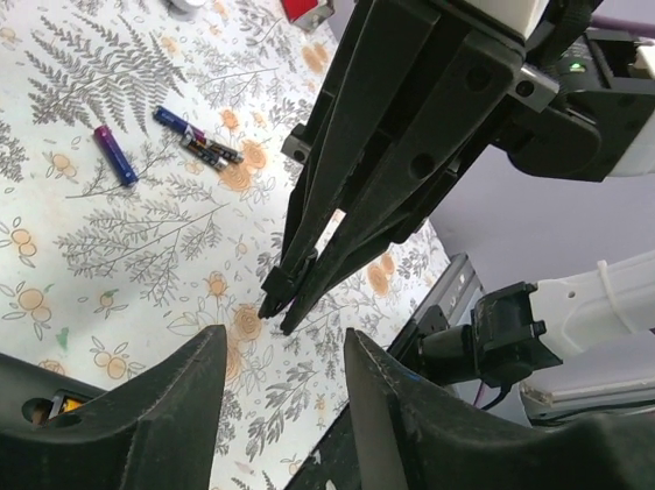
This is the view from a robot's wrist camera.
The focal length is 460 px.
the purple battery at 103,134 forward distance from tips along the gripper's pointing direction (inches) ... 8
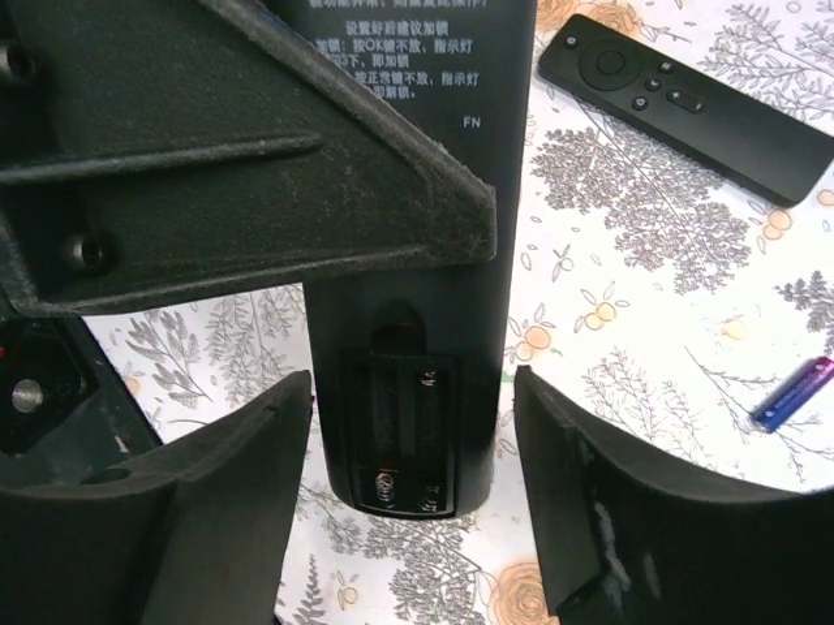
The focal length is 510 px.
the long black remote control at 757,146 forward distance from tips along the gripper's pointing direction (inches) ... 6
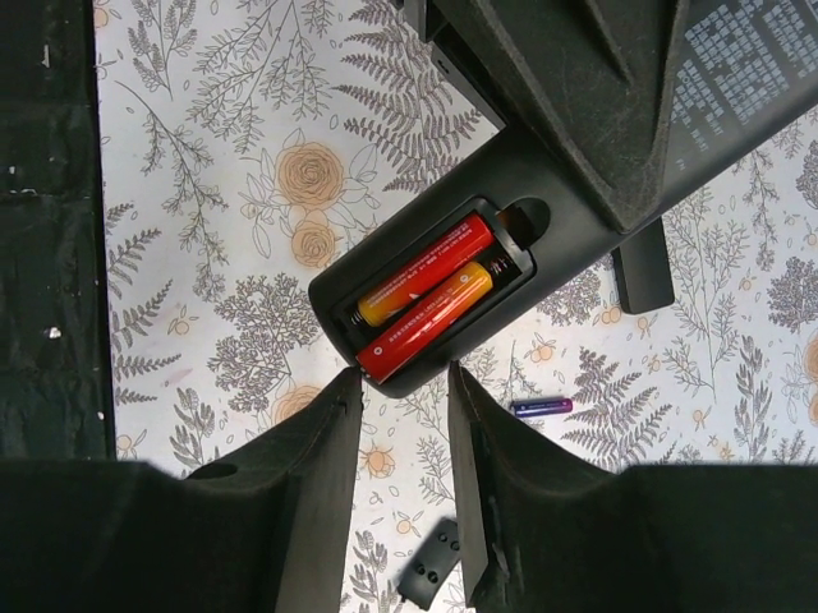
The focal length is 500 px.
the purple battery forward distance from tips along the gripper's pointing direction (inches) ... 3
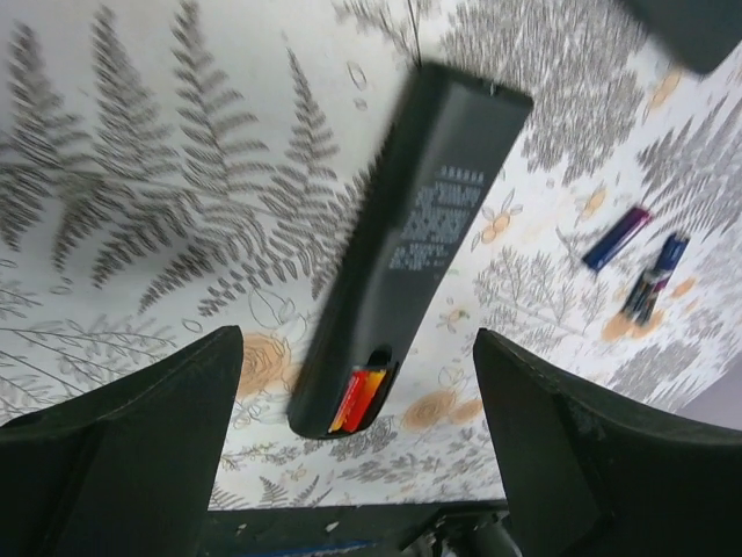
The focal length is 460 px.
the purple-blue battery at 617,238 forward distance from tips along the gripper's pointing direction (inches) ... 4
